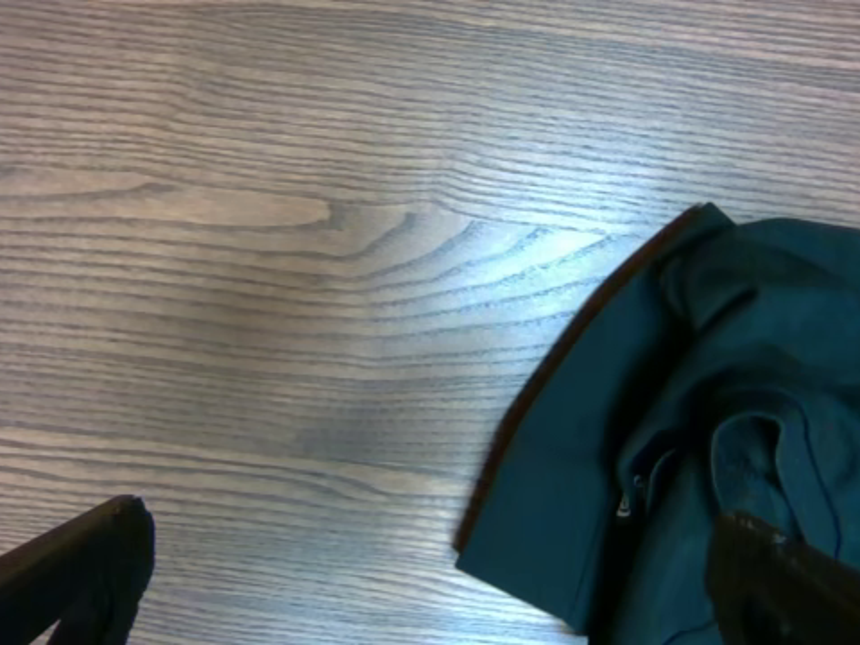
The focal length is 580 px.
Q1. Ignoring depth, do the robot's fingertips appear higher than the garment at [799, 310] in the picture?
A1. No.

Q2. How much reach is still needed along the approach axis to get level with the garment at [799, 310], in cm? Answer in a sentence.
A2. The forward distance from the fingertips along the gripper's pointing direction to the garment at [799, 310] is 16.8 centimetres.

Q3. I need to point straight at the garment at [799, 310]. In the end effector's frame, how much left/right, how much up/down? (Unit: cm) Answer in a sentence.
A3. The alignment correction needed for the garment at [799, 310] in the tool frame is 16.6 centimetres right and 3.8 centimetres down.

